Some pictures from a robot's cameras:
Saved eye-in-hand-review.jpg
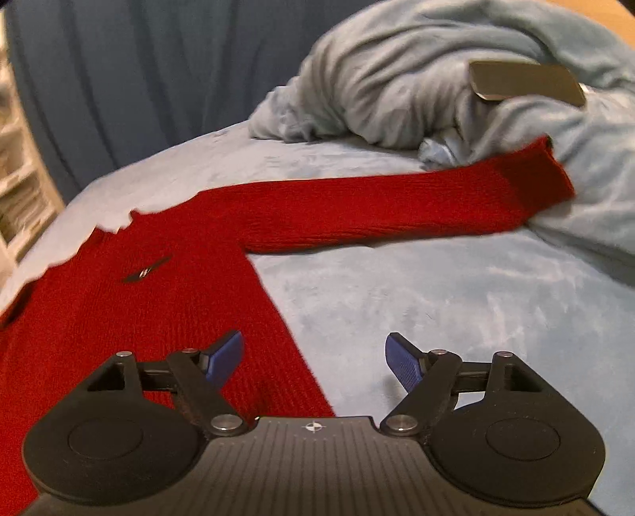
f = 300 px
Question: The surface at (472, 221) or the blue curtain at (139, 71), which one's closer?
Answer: surface at (472, 221)

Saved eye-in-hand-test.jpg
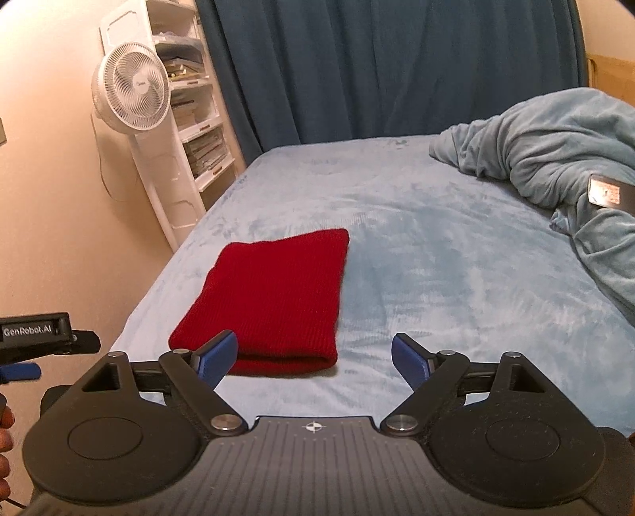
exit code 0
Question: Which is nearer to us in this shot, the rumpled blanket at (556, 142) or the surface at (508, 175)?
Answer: rumpled blanket at (556, 142)

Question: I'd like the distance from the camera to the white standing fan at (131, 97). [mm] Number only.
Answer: 703

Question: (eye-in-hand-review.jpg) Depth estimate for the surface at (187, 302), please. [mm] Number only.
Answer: 271

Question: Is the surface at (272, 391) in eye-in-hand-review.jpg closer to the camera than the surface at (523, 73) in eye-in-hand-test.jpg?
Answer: Yes.

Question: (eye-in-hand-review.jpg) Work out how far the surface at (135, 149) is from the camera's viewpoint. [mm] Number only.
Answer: 1068

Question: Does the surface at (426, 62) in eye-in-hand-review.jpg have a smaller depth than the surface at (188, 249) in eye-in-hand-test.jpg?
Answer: Yes.

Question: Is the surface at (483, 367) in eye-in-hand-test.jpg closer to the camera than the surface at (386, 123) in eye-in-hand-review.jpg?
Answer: Yes.

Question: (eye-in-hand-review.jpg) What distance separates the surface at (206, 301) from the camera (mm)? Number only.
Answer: 271

